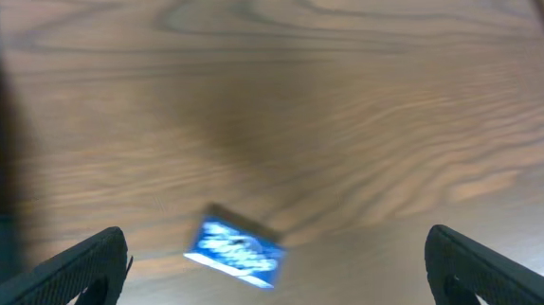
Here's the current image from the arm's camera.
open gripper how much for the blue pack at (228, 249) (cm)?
It measures about 3.7 cm.
